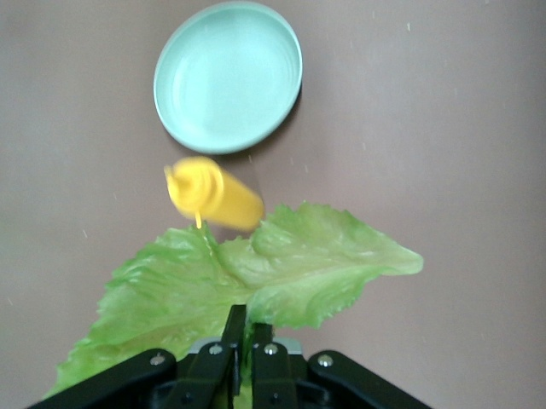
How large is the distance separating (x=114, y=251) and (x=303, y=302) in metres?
0.360

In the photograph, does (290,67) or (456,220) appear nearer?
(456,220)

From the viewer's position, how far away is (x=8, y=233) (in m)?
0.486

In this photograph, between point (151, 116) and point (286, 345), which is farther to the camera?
point (151, 116)

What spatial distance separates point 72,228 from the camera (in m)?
0.460

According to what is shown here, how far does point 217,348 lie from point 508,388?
34.0cm

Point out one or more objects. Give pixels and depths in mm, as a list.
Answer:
- lettuce leaf (256, 272): 172 mm

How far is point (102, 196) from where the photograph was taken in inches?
17.93

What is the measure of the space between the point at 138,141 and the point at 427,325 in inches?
16.66

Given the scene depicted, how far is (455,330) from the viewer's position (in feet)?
1.094

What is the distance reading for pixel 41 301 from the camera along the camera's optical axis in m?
0.455

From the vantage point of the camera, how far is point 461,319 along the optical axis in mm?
333

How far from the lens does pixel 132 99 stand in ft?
1.535

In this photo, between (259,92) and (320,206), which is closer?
(320,206)

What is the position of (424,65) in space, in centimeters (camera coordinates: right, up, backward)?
(17.3, 16.3, -37.8)

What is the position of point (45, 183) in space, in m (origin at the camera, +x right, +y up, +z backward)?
(-0.338, 0.033, -0.482)

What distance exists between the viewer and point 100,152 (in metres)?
0.467

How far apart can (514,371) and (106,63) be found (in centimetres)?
63.4
